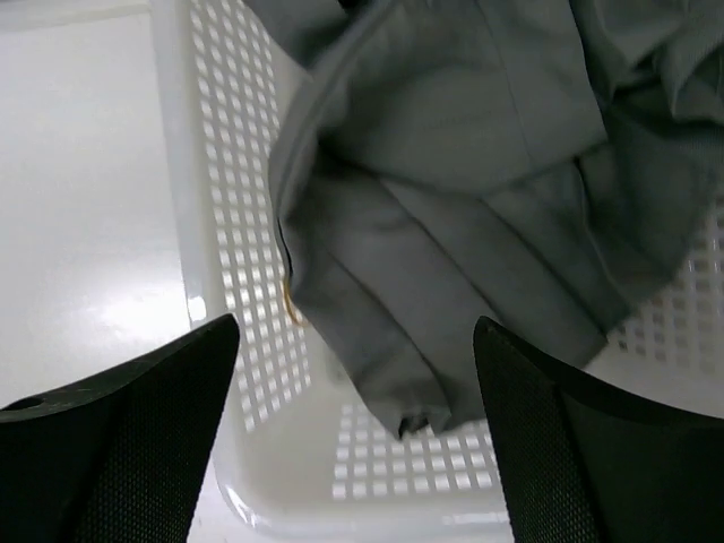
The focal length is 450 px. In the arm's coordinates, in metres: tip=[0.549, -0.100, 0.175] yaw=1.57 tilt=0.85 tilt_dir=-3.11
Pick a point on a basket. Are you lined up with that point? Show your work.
Basket: at (310, 468)
Spot straight below the gripper: (373, 293)
Error right in the image ~ -0.031 m
Error up in the image ~ -0.090 m
Image right, in the arm's axes = (cos(yaw), sin(yaw)) = (cos(1.57), sin(1.57)) = (0.001, 1.000)
Image up, in the arm's axes = (-sin(yaw), cos(yaw)) = (-1.000, 0.001)
Move = error right * image right + error up * image up = -0.031 * (0.001, 1.000) + (-0.090) * (-1.000, 0.001) = (0.090, -0.031) m
New position = tip + move = (0.549, -0.100) + (0.090, -0.031) = (0.639, -0.131) m
Length of the move = sqrt(0.090**2 + (-0.031)**2) = 0.095 m
Lined up (within 0.02 m)? 0.095 >= 0.02, so no
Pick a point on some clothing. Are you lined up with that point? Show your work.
Clothing: at (509, 161)
Spot straight below the gripper: (373, 293)
Error right in the image ~ 0.080 m
Error up in the image ~ 0.079 m
Image right, in the arm's axes = (cos(yaw), sin(yaw)) = (cos(1.57), sin(1.57)) = (0.001, 1.000)
Image up, in the arm's axes = (-sin(yaw), cos(yaw)) = (-1.000, 0.001)
Move = error right * image right + error up * image up = 0.080 * (0.001, 1.000) + 0.079 * (-1.000, 0.001) = (-0.079, 0.080) m
New position = tip + move = (0.549, -0.100) + (-0.079, 0.080) = (0.470, -0.020) m
Length of the move = sqrt((-0.079)**2 + 0.080**2) = 0.112 m
Lined up (within 0.02 m)? 0.112 >= 0.02, so no
